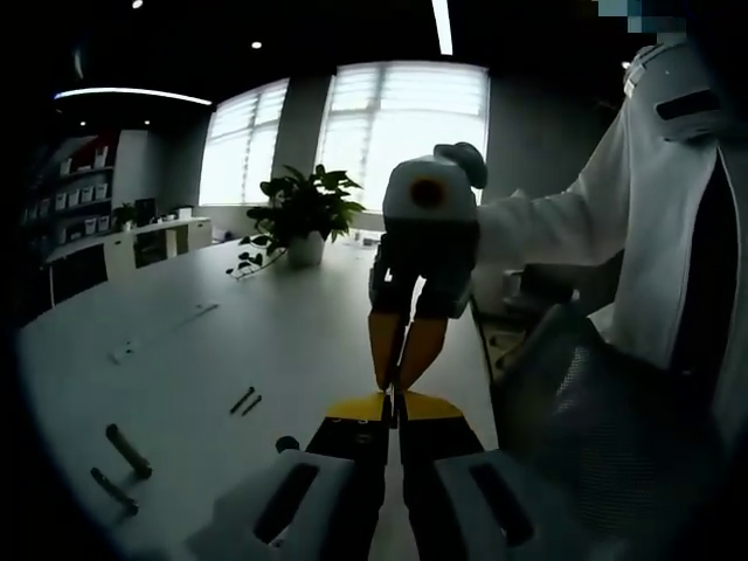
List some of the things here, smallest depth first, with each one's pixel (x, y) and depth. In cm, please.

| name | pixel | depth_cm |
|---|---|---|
| small black round part | [283, 443] | 15.0 |
| small black round part | [426, 193] | 17.2 |
| green potted plant | [303, 212] | 74.4 |
| white window blind | [380, 116] | 217.8 |
| white window blind | [243, 130] | 254.9 |

